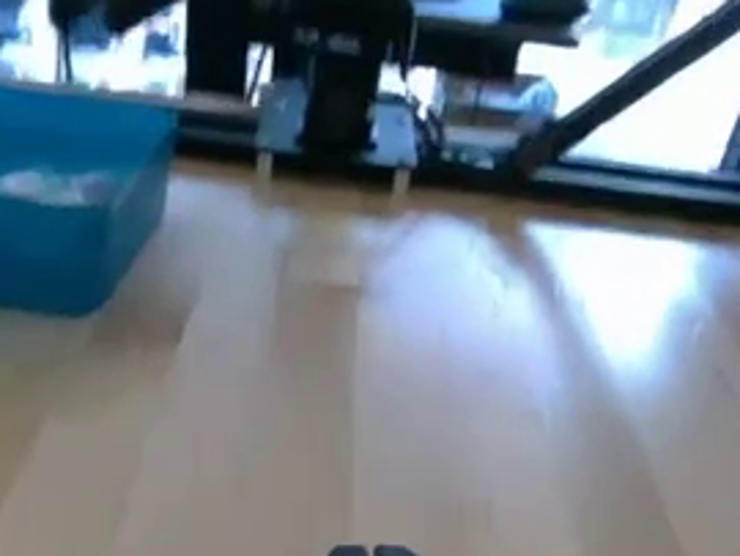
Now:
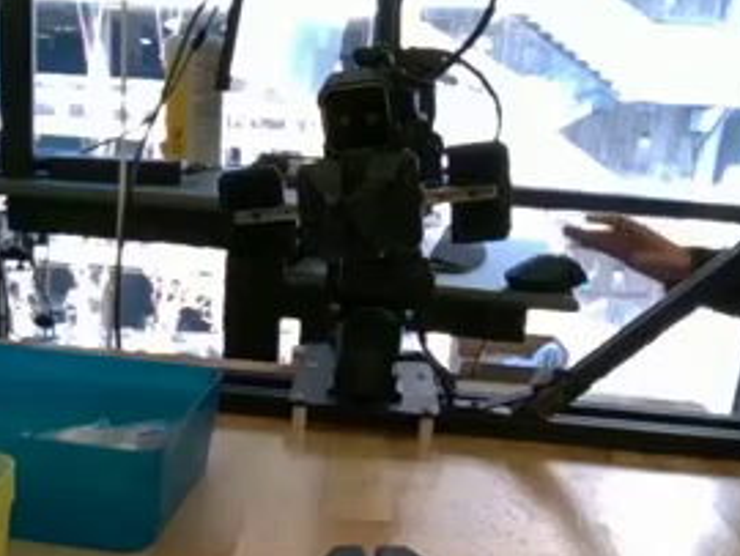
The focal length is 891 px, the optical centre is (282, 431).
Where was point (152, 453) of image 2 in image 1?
[98, 208]
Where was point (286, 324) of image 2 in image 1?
[256, 51]
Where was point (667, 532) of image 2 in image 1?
[645, 304]
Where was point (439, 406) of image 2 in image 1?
[417, 158]
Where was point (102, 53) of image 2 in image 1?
out of view
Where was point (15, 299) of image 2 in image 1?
out of view
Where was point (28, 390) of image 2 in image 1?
out of view
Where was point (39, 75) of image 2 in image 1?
out of view
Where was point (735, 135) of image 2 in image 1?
out of view
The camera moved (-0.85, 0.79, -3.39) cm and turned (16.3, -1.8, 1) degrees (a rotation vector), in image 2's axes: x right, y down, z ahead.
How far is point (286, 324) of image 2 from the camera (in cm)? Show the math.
Match in image 1: (256, 51)
Lens distortion: small
Corrected for the turn = (256, 51) rotated by (-16.3, 1.8, -1) degrees = (281, 325)
Parallax in x = 281 − 286 = -5 px, too small to triangulate
Depth ≈ 110.0 cm
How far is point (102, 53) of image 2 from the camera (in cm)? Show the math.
Match in image 1: out of view, so can't triangulate
Depth ≈ 257.6 cm
